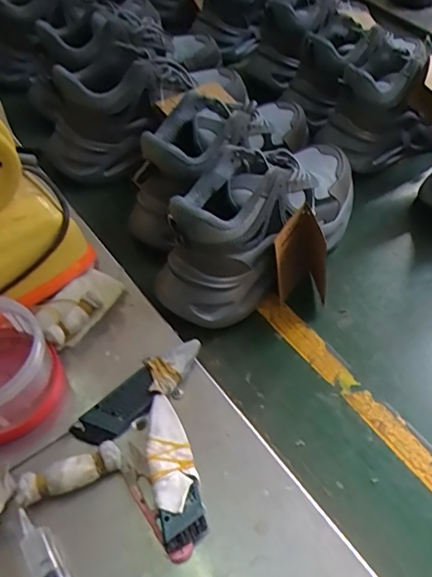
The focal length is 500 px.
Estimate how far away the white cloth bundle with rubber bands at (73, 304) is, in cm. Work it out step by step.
Edge pixels: (45, 337), (121, 282)
Real span across the view ≈ 9.3 cm
Span in the image = sqrt((121 - 45)^2 + (337 - 282)^2) = 94 px
Distance from the camera = focal length * real span / span in the image = 500 * 9.3 / 94 = 49.5 cm
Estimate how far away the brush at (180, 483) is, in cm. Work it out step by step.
Edge pixels: (158, 394), (186, 545)
Real span across the view ≈ 12.5 cm
Span in the image = sqrt((186 - 158)^2 + (545 - 394)^2) = 154 px
Distance from the camera = focal length * real span / span in the image = 500 * 12.5 / 154 = 40.6 cm
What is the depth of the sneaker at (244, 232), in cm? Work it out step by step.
Edge pixels: (156, 299), (343, 151)
Real span across the view ≈ 26.8 cm
Span in the image = sqrt((343 - 156)^2 + (299 - 151)^2) = 238 px
Distance from the camera = focal length * real span / span in the image = 500 * 26.8 / 238 = 56.3 cm
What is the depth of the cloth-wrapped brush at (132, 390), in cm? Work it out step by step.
Edge pixels: (80, 440), (201, 343)
Real span across the view ≈ 14.0 cm
Span in the image = sqrt((201 - 80)^2 + (440 - 343)^2) = 155 px
Distance from the camera = focal length * real span / span in the image = 500 * 14.0 / 155 = 45.2 cm
